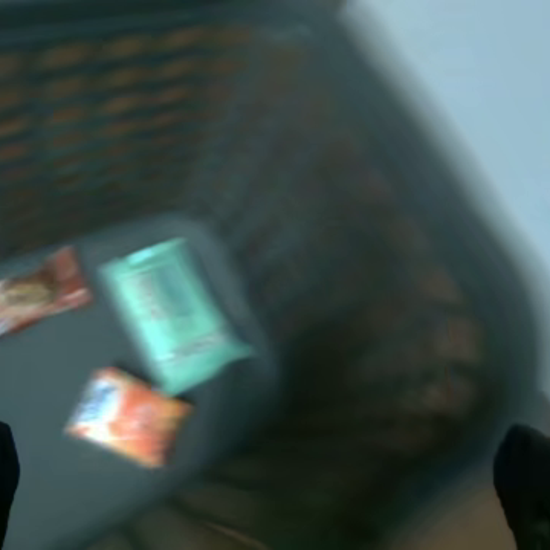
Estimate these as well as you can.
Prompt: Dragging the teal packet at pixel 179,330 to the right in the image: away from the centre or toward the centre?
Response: toward the centre

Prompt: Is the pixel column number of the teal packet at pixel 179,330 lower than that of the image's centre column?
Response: yes

